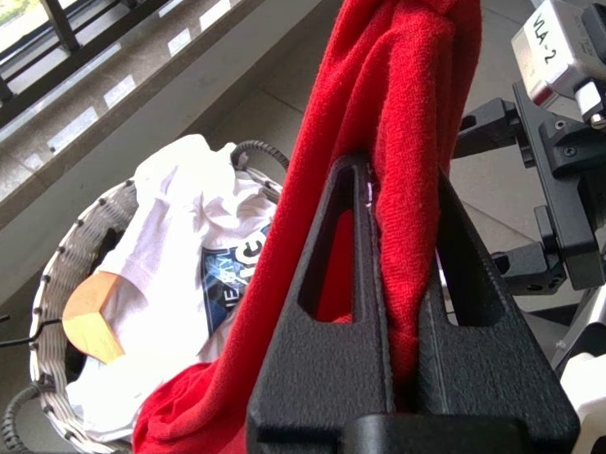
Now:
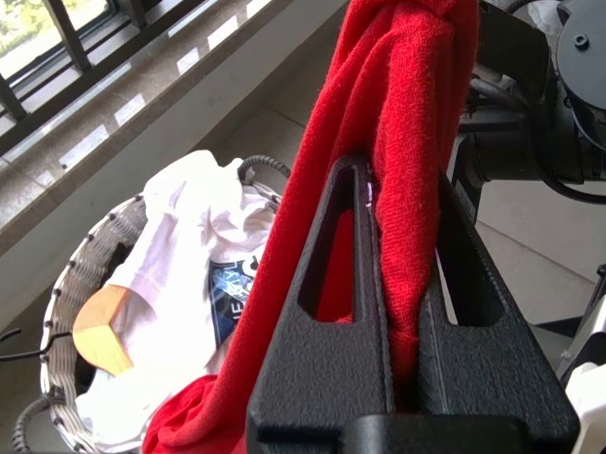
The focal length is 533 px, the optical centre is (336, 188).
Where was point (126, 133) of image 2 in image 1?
[116, 116]
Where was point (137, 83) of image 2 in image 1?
[127, 64]
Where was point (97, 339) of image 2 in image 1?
[87, 326]
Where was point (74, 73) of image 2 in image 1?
[62, 53]
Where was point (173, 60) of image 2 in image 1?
[164, 40]
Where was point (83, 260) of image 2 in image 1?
[72, 246]
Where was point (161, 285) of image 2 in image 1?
[153, 271]
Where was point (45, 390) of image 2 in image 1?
[35, 378]
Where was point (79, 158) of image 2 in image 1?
[68, 141]
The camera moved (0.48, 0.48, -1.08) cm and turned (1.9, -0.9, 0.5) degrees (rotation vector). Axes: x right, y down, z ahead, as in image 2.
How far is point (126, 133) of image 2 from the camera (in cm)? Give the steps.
Match in image 1: (116, 116)
Lens distortion: small
Corrected for the turn = (116, 116) rotated by (-1.9, 0.9, -0.5) degrees = (126, 136)
Disparity in y = 136 − 133 = 3 px, too small to triangulate
Estimated depth ≈ 90.1 cm
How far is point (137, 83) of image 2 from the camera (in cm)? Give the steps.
Match in image 1: (127, 64)
Lens distortion: small
Corrected for the turn = (127, 64) rotated by (-1.9, 0.9, -0.5) degrees = (137, 85)
Disparity in y = 85 − 83 = 2 px, too small to triangulate
Estimated depth ≈ 94.5 cm
